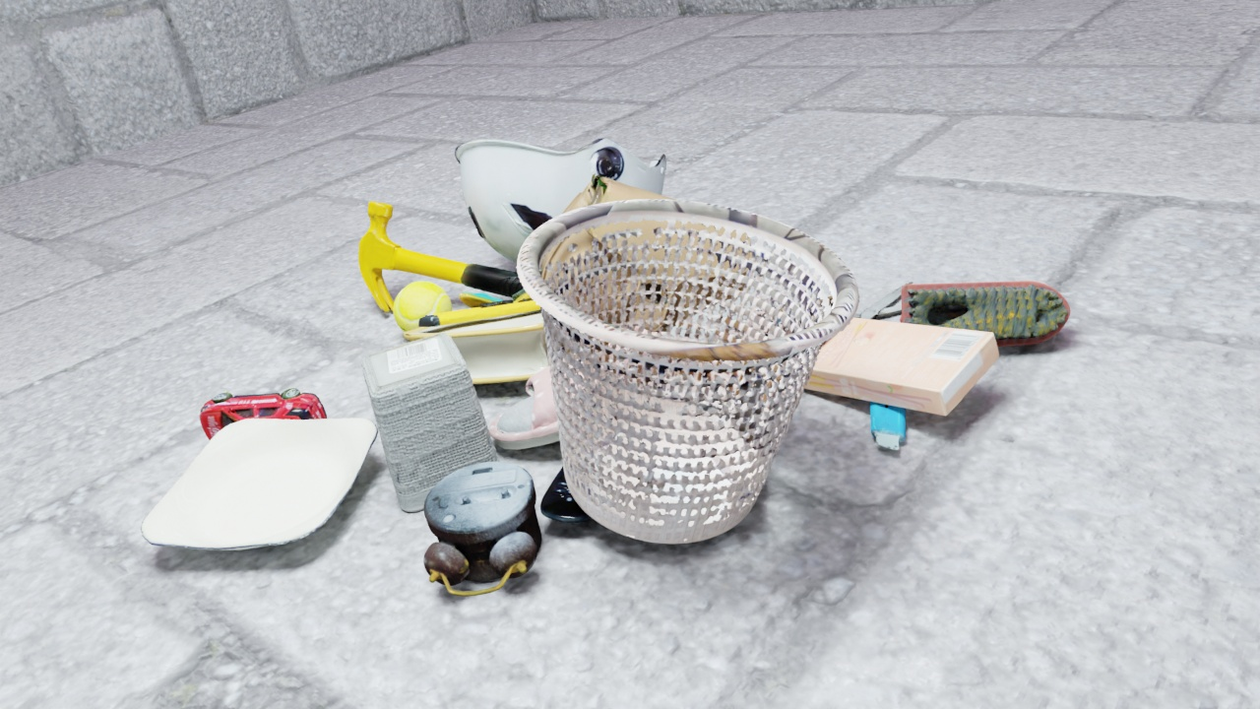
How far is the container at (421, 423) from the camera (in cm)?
75.9
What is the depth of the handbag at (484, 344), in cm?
95.2
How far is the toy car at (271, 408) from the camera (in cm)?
86.2
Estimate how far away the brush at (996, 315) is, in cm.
83.5
